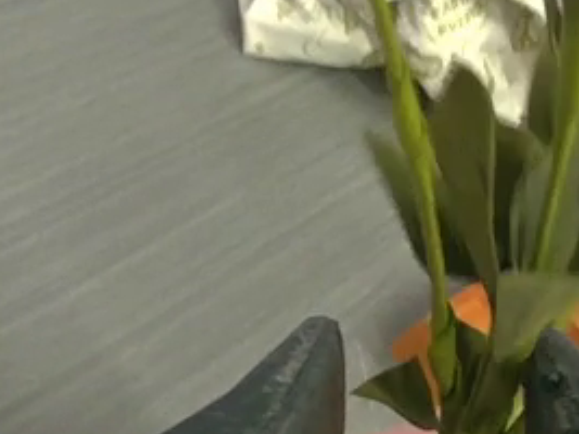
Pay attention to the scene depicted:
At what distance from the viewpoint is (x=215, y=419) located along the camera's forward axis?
0.338 ft

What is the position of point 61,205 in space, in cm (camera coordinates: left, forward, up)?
(11.1, 49.2, 0.6)

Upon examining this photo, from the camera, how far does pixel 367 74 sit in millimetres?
626

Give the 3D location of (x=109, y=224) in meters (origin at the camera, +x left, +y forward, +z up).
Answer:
(0.089, 0.498, -0.004)

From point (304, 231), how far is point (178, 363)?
0.371 ft

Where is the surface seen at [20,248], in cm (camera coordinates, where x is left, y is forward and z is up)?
(12.5, 47.3, -1.5)

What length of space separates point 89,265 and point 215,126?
119 millimetres

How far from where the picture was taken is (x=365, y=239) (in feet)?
1.83

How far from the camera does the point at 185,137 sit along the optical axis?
542 mm

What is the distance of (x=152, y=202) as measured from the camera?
514 millimetres

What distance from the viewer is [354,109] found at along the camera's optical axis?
0.61 m

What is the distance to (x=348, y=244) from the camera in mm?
552

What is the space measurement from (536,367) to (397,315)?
42.3 cm

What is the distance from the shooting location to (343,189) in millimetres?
570

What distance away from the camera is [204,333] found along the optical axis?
1.604 ft

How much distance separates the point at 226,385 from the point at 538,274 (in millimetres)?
358
